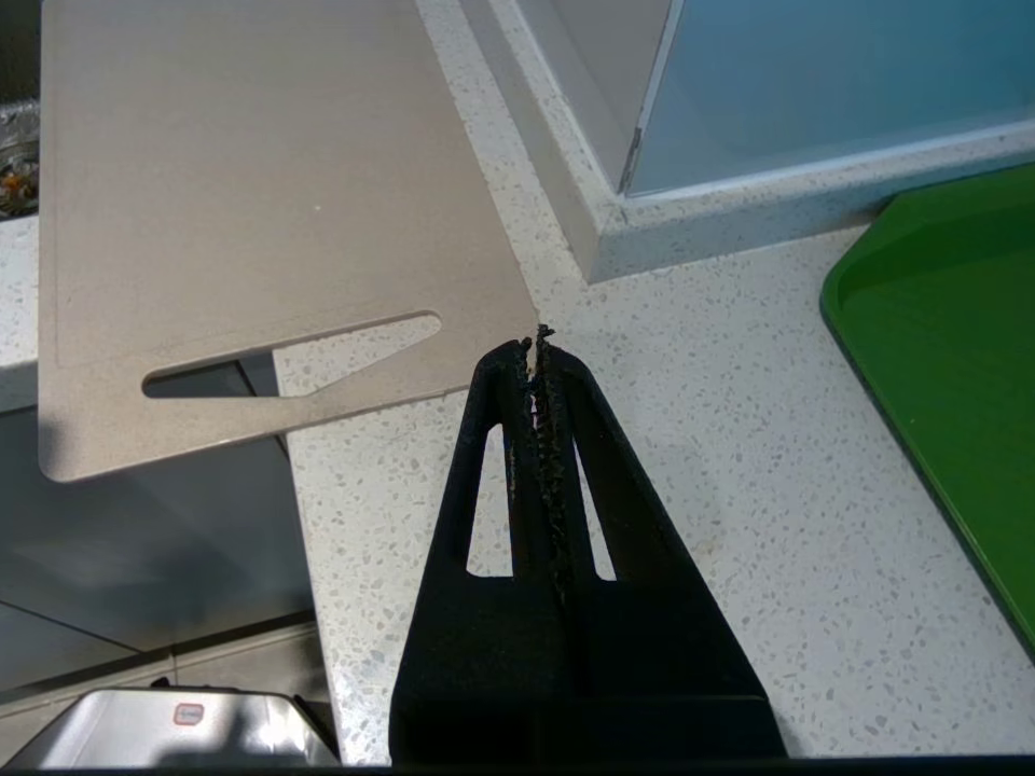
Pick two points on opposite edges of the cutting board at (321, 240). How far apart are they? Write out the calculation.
Real size ≈ 26.1 cm
Edges: (41, 240), (507, 240)
Size in the image = 507 − 41 = 466 px
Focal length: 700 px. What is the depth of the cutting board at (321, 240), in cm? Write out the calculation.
Distance = focal length × real size ÷ size in the image = 700 × 26.1 ÷ 466 = 39.2 cm
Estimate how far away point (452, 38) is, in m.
0.461
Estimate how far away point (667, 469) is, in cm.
32.9
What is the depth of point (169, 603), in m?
0.853
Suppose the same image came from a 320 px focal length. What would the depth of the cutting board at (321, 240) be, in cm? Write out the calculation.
Distance = focal length × real size ÷ size in the image = 320 × 26.1 ÷ 466 = 17.9 cm
